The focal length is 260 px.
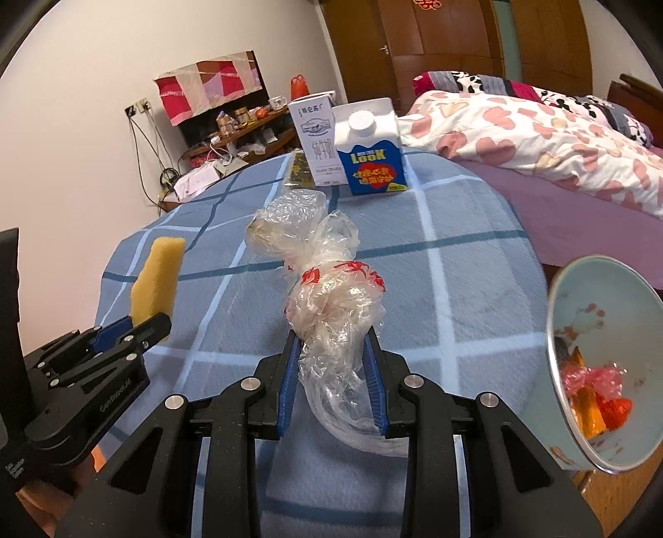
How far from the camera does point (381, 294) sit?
121 mm

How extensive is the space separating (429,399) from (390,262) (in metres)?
0.16

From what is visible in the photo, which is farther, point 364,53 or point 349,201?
point 364,53

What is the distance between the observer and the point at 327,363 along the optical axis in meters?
0.10

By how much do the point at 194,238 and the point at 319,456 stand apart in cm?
34.1

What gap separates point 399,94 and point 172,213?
10.614 feet

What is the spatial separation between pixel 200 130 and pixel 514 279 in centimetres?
177.0

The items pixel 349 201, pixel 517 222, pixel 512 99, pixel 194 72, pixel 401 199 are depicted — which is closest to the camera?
pixel 517 222

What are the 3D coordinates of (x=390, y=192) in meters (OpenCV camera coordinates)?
(0.075, -0.095, 0.293)

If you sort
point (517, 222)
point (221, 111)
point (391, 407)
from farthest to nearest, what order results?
point (221, 111) > point (517, 222) > point (391, 407)

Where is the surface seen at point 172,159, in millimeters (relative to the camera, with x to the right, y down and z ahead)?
(-993, -715, 1300)

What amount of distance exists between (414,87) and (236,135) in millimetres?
1140

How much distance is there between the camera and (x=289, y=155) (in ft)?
1.53

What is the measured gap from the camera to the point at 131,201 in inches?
43.89

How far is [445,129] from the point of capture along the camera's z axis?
22.78 inches

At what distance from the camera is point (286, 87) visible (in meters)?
2.15

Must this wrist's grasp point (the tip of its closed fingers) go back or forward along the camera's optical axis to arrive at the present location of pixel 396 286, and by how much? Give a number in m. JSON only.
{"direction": "forward", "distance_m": 0.065}

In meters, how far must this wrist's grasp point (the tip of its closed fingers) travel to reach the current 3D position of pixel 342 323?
0.03

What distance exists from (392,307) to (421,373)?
5.7cm

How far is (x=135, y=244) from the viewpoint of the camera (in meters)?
0.34

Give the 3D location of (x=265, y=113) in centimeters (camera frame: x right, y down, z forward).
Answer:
(-41.0, -103.9, 141.4)

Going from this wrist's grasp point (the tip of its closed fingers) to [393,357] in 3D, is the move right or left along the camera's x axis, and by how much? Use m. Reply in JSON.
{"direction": "right", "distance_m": 0.024}

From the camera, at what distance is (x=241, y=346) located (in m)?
0.20

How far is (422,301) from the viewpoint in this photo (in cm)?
17.6

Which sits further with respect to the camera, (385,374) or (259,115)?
(259,115)

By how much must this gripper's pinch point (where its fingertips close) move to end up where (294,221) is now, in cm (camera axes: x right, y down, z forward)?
(-1.9, -6.4, 0.7)

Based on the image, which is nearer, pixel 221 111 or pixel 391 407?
pixel 391 407
